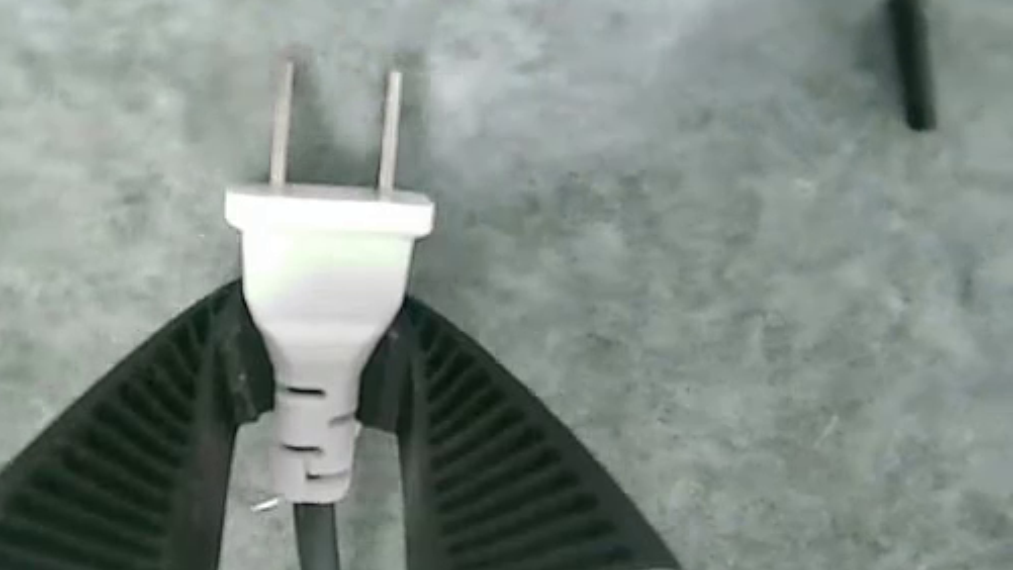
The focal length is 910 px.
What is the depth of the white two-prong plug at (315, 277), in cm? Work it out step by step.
Real size: about 2.0 cm
Edges: (241, 254), (401, 305)
Apparent size = sqrt((401 - 241)^2 + (305 - 254)^2) = 168 px
Depth = focal length * real size / apparent size = 910 * 2.0 / 168 = 10.8 cm
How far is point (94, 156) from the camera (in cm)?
11.2
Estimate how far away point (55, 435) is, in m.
0.093
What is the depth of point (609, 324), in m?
0.124
